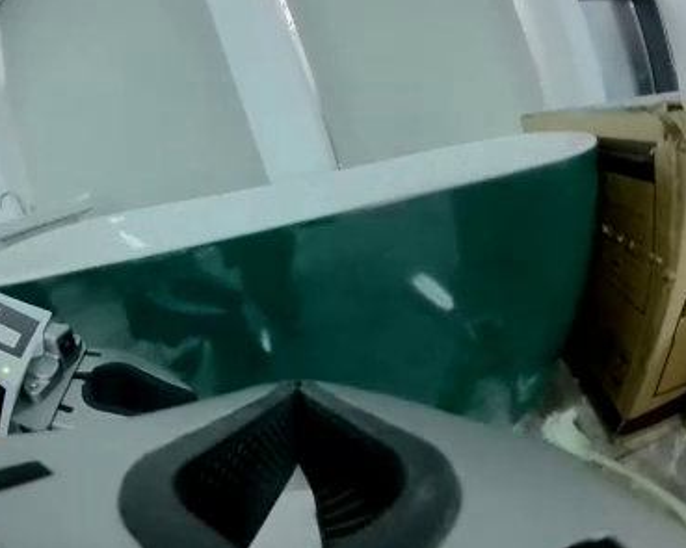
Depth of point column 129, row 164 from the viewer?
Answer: Estimated at 91 centimetres.
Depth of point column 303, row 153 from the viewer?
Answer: Estimated at 77 centimetres.
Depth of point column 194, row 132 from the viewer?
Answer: Estimated at 86 centimetres.
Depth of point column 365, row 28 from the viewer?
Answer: Estimated at 71 centimetres.
